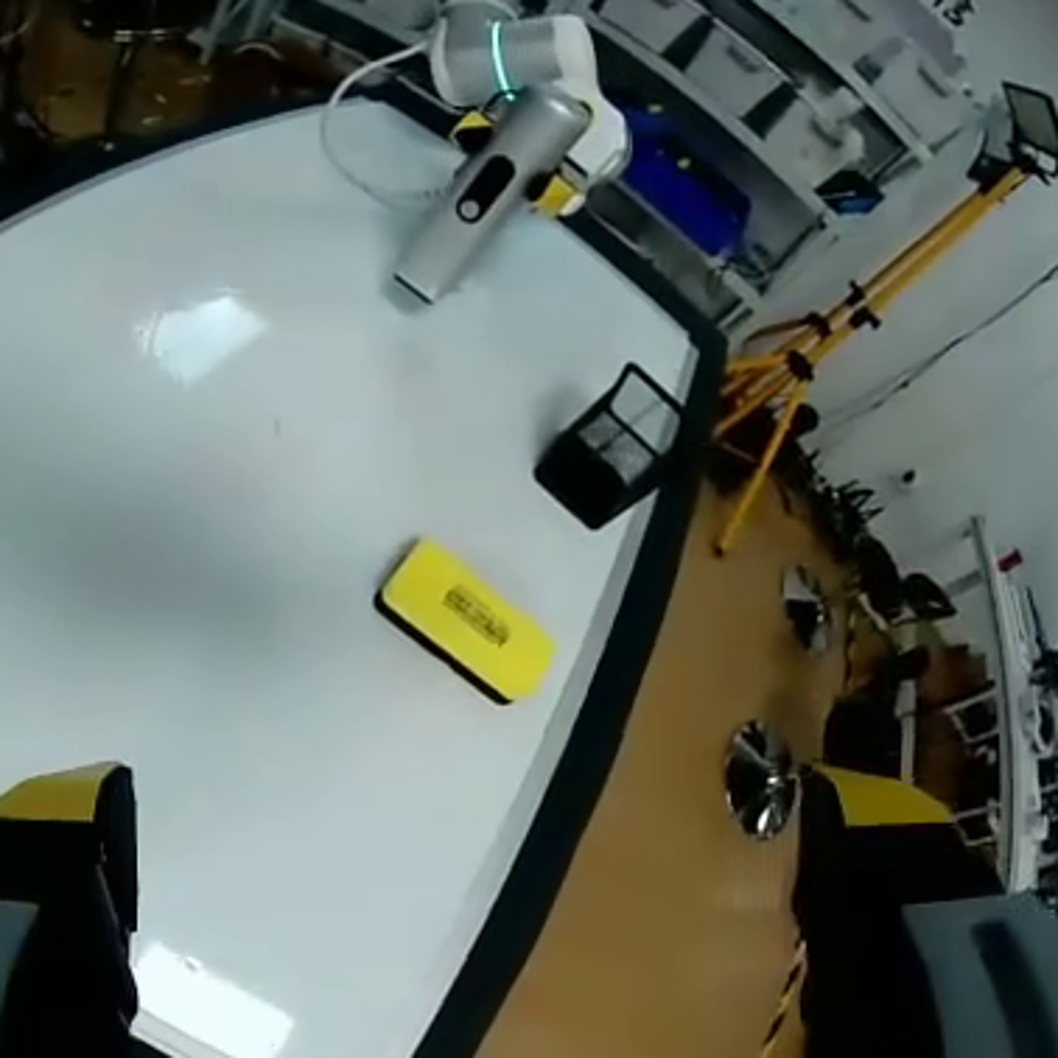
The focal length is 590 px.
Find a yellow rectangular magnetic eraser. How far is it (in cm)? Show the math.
Pixel: (432, 594)
Edge pixels: (398, 568), (540, 682)
Size in pixels = √((540 − 398)² + (682 − 568)²) = 182 px
Real size ≈ 11.0 cm
Distance = focal length × real size / size in pixels = 590 × 11.0 / 182 = 35.7 cm
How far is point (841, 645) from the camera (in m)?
2.079
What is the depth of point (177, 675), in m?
0.275
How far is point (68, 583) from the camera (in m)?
0.264
